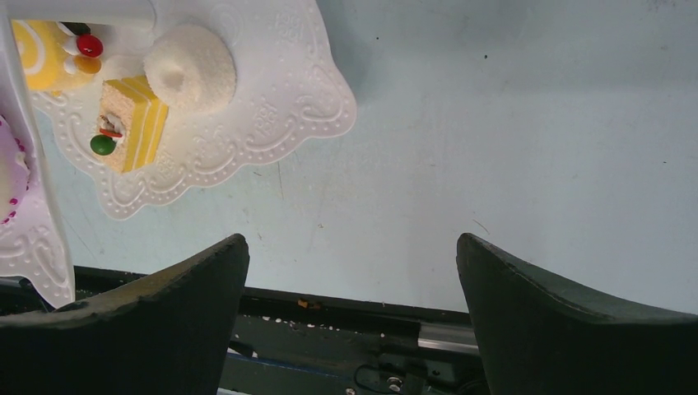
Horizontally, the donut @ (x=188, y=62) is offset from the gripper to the left.
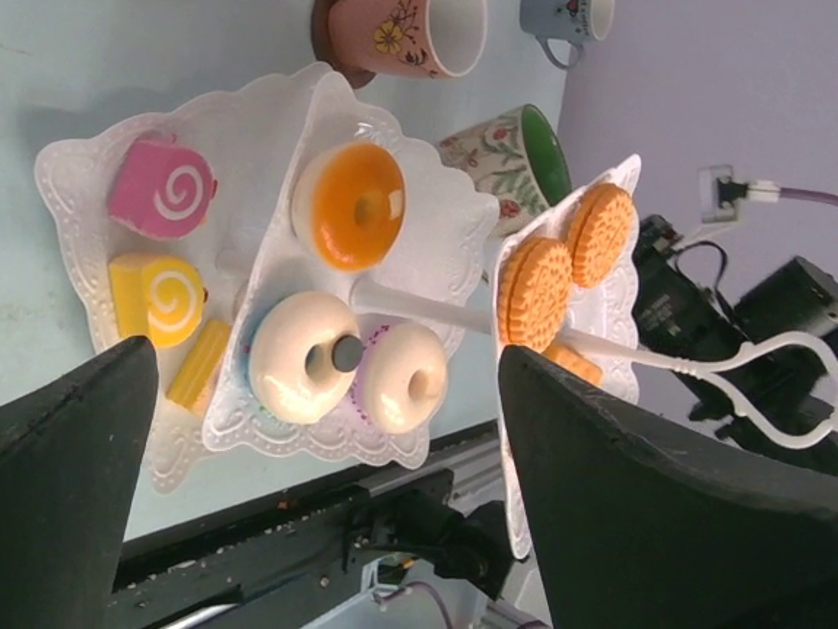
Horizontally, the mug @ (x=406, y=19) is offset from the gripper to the right.
